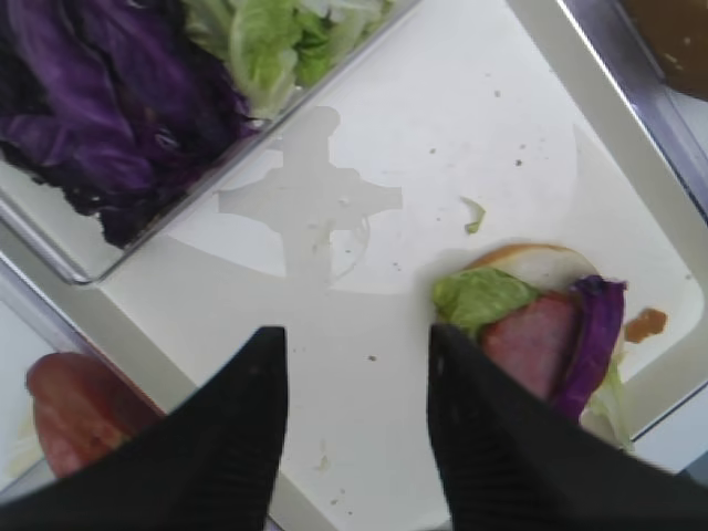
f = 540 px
| planar end effector move to the purple cabbage strip located at (x=74, y=77) | left: 107 mm, up: 52 mm |
| the purple cabbage strip located at (x=74, y=77) forward offset from the gripper tips along the gripper's pointing direction | 116 mm |
